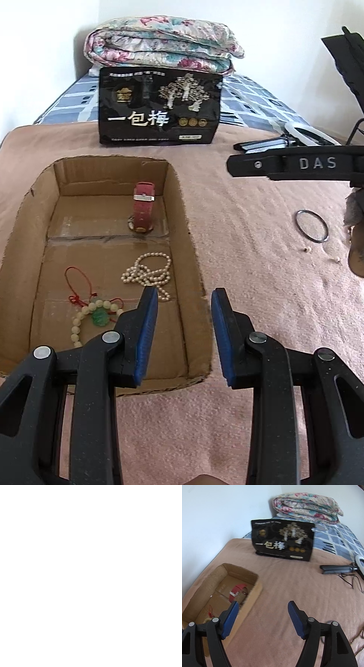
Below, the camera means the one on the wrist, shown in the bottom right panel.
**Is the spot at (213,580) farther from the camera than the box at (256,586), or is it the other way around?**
The more distant is the spot at (213,580).

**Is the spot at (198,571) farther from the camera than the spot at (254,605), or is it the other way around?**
The more distant is the spot at (198,571).

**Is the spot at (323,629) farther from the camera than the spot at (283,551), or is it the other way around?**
The more distant is the spot at (283,551).

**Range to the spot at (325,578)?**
Approximately 11 inches.

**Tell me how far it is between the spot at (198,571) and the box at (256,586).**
I'd say 15 inches.

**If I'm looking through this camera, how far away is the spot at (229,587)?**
Somewhere near 11 inches.

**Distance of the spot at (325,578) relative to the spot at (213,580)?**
About 16 inches apart.

